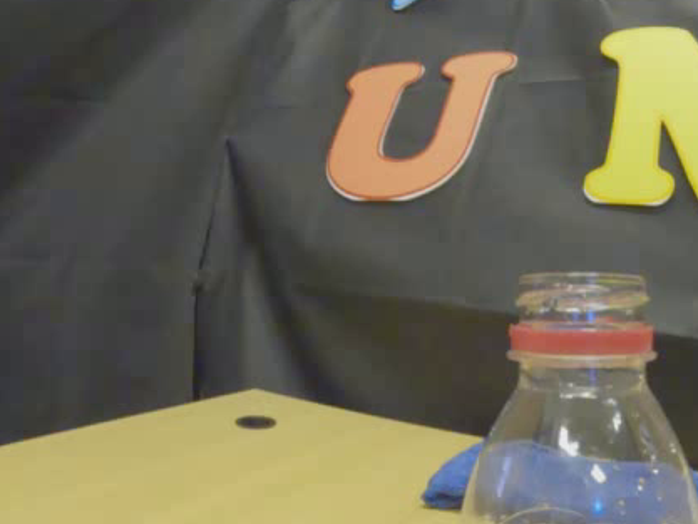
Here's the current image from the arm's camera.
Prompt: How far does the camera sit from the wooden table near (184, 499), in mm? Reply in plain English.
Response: That's 435 mm.

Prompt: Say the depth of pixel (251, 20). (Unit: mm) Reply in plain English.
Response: 1341 mm, roughly.

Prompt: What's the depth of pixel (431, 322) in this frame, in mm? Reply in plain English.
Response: It's about 776 mm away.

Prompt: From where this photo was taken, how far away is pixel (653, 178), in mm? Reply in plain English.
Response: Maybe 594 mm.

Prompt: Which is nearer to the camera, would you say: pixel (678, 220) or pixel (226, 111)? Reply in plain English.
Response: I'd say pixel (678, 220).

